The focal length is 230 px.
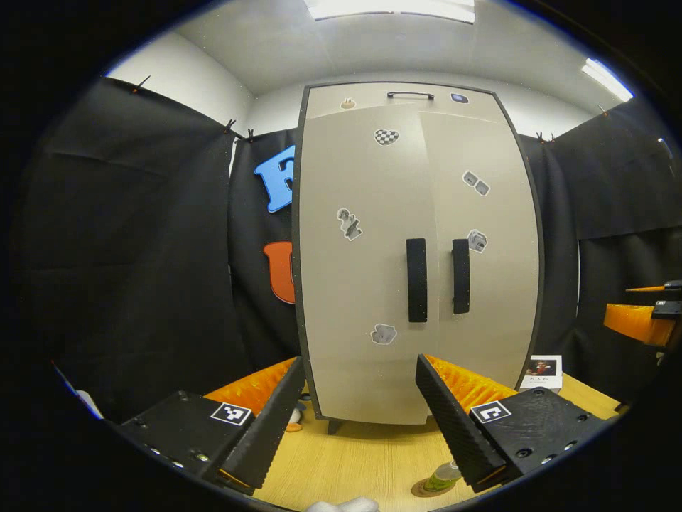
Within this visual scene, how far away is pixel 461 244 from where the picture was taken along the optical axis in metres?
0.345

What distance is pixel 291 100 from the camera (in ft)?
4.531

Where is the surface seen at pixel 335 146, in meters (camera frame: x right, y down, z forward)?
(-0.015, -0.247, 0.406)

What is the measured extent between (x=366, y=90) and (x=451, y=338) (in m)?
0.650

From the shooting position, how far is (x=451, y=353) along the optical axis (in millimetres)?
360

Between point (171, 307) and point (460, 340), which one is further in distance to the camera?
point (171, 307)

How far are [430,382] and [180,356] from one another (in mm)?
923

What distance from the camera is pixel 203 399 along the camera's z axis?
0.218 ft

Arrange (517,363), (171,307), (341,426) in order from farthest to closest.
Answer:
(171,307) > (341,426) > (517,363)

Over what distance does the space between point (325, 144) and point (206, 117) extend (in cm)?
83.1

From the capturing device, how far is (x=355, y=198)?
391mm

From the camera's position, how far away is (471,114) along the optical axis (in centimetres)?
36.1

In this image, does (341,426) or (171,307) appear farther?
(171,307)

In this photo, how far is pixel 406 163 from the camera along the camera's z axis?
36.2 cm

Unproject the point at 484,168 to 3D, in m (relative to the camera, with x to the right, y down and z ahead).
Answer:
(0.276, -0.198, 0.347)

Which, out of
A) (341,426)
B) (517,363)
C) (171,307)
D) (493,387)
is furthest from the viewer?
(171,307)

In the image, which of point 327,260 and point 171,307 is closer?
point 327,260

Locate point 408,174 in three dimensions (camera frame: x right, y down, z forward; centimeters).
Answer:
(11.6, -16.2, 36.1)

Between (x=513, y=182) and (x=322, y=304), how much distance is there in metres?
0.470

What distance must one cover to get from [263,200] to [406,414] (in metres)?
1.145

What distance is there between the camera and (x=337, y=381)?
0.394 metres

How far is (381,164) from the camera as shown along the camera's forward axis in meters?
0.377

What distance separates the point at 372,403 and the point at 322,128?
2.166 feet
